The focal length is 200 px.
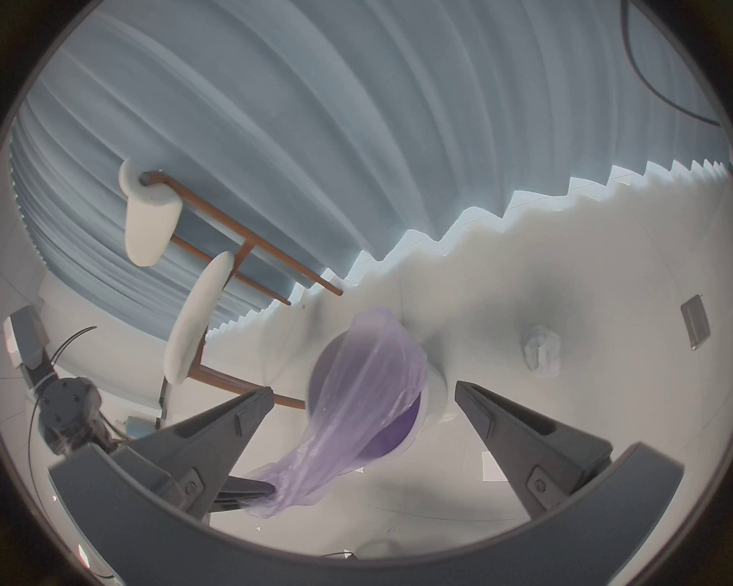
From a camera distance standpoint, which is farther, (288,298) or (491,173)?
(288,298)

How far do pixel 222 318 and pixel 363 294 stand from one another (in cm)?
122.4

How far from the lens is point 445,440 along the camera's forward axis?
355mm

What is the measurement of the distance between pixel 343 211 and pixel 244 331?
42.01 inches

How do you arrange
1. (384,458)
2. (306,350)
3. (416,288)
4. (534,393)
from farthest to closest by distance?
(306,350)
(416,288)
(534,393)
(384,458)

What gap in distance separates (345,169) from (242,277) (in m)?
0.629

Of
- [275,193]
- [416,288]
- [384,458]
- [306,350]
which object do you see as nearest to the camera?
[384,458]

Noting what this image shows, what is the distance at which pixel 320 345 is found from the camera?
27.85 inches

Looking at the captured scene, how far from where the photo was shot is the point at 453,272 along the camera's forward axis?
0.540 meters

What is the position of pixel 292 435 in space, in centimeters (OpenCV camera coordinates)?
(-25.3, 48.9, 56.7)

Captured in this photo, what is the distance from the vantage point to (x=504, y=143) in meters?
0.330

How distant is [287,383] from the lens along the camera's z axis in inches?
28.08

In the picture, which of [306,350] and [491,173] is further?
[306,350]

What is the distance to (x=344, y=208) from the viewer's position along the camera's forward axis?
50.1 cm

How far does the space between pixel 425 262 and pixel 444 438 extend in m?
0.490

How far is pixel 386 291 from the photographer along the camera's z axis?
64.9 centimetres

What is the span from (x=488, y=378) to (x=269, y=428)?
0.786 metres

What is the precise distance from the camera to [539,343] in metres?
0.296

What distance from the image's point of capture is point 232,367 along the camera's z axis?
1041 millimetres

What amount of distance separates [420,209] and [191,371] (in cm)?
65.9

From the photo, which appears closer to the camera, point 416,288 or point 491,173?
point 491,173

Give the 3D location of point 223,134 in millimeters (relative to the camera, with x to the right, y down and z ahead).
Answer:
(-346, -386, 331)

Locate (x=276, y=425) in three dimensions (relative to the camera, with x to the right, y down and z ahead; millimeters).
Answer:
(-339, 499, 628)
